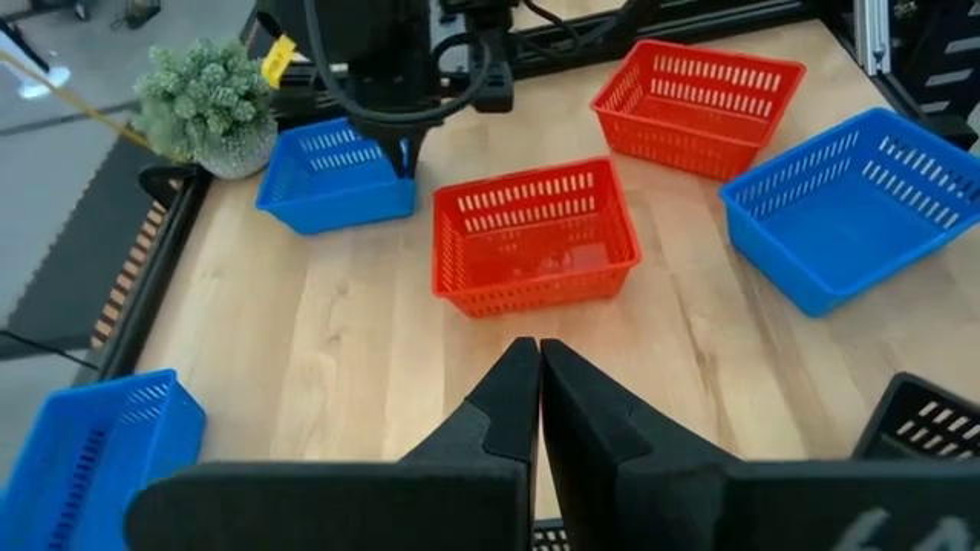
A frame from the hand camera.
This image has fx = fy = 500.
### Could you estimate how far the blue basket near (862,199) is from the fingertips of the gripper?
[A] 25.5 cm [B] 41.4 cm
[B]

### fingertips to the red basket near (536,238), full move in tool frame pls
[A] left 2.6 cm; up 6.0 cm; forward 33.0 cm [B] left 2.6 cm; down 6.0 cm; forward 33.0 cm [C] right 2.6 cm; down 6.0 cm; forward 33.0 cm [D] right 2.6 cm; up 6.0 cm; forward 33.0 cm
[C]

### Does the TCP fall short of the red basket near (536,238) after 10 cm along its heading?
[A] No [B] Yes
[B]

